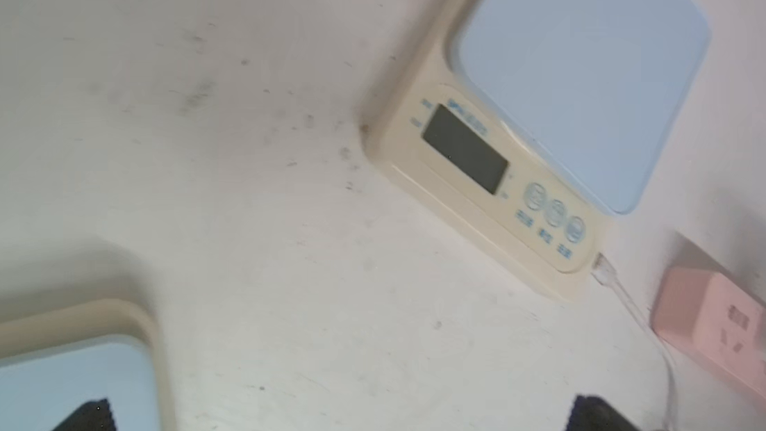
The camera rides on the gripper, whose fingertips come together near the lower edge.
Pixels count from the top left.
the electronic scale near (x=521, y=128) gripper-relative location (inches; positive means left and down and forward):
-3.2, -0.1, +5.4
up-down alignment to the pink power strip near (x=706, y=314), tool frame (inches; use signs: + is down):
+4.0
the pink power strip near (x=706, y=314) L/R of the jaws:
right
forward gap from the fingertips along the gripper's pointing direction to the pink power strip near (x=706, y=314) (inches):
5.2
